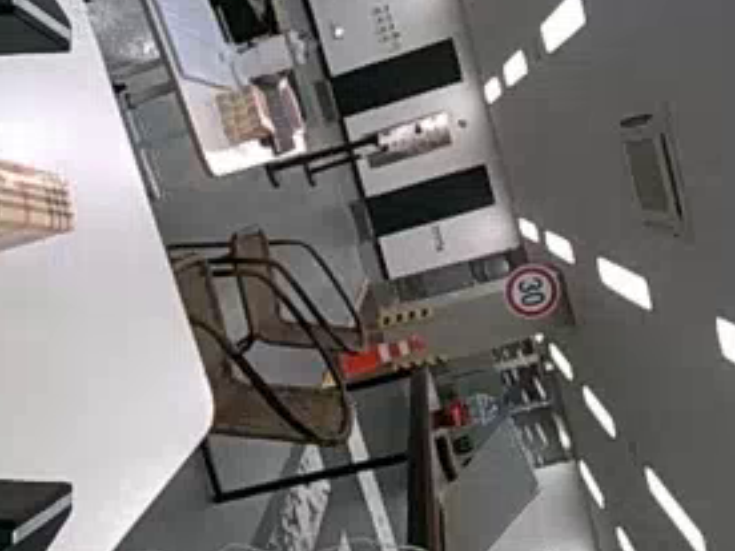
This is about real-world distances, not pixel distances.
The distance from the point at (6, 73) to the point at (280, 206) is 16 feet.
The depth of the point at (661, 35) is 11 feet.
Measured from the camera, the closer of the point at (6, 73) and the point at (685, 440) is the point at (6, 73).
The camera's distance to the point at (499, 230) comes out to 30 feet.
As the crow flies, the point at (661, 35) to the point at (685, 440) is 11 feet.
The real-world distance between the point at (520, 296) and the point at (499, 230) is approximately 14 feet.
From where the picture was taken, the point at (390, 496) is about 20 feet away.
